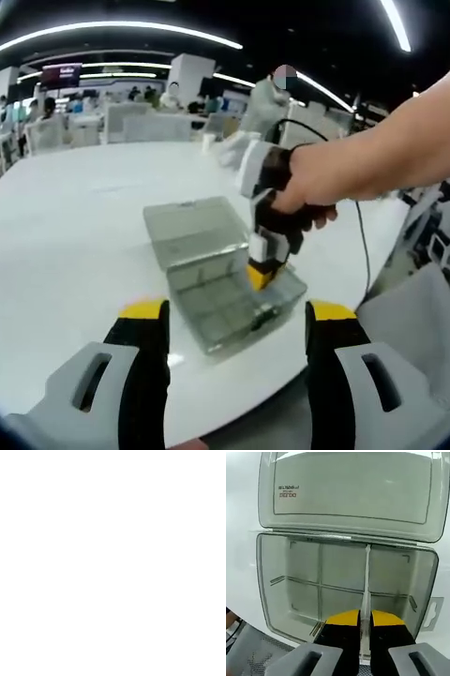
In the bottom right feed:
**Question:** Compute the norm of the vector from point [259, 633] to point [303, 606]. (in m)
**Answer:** about 0.169 metres

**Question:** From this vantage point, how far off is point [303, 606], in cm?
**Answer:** about 17.6 centimetres

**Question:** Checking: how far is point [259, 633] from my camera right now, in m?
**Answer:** about 0.233 metres

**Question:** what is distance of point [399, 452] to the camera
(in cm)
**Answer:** about 6.8 centimetres

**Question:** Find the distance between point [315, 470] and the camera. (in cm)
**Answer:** about 9.3 centimetres

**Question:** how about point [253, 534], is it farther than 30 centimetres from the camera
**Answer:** no

